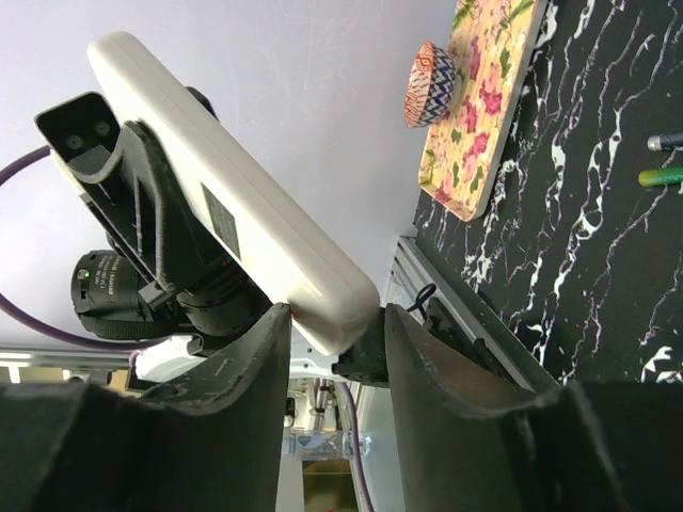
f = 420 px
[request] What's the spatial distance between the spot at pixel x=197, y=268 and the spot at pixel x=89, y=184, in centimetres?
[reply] Straight line: 8.1cm.
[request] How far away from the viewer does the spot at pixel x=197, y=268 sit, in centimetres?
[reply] The spot at pixel x=197, y=268 sits about 19.6cm away.
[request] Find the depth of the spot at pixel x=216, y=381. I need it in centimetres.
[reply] 8.0cm, roughly.
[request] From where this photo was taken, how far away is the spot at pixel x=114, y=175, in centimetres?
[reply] About 19.7cm from the camera.
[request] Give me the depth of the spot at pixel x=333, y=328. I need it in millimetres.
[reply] Approximately 121mm.
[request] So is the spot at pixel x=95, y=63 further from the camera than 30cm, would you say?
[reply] no
